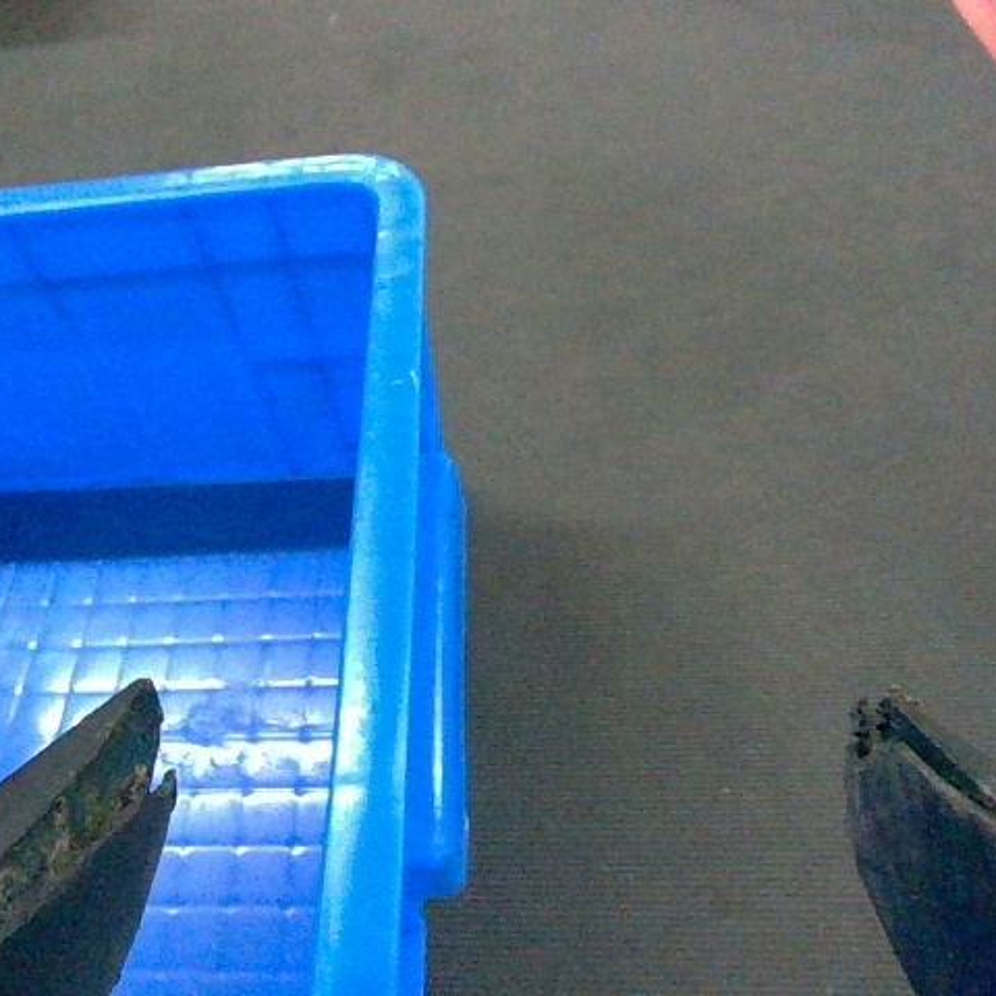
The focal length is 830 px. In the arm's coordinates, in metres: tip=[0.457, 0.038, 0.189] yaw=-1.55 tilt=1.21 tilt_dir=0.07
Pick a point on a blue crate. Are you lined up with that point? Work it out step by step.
Blue crate: at (90, 436)
Where the gripper would land if lowered straight down: below the image
Offset right in the image ≈ -0.189 m
Offset up in the image ≈ 0.220 m
Image right, in the arm's axes = (cos(yaw), sin(yaw)) = (cos(-1.55), sin(-1.55)) = (0.021, -1.000)
Image up, in the arm's axes = (-sin(yaw), cos(yaw)) = (1.000, 0.021)
Move = offset right * image right + offset up * image up = -0.189 * (0.021, -1.000) + 0.220 * (1.000, 0.021) = (0.216, 0.194) m
Target = tip + move = (0.457, 0.038) + (0.216, 0.194) = (0.673, 0.232) m
Distance to move = sqrt(0.216^2 + 0.194^2) = 0.290 m
Lined up (within 0.02 m)? 0.290 >= 0.02, so no
